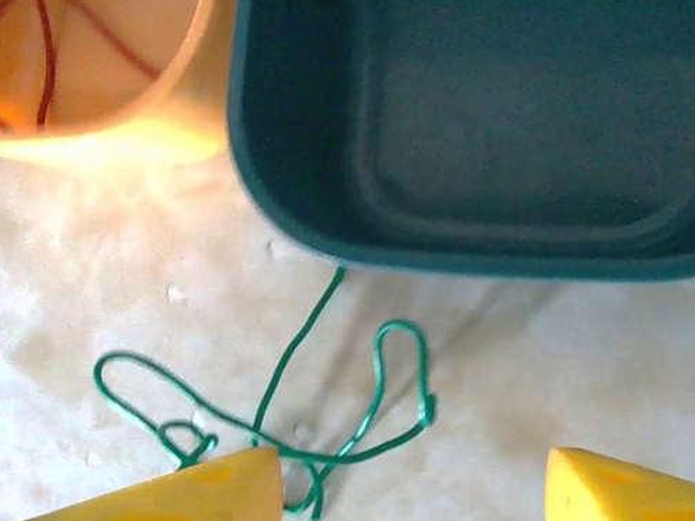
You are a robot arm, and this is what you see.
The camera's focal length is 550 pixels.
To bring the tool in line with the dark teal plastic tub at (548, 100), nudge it right.
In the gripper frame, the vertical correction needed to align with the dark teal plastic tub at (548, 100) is 40 millimeters up.
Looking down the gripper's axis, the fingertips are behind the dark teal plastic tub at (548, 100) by 139 millimeters.
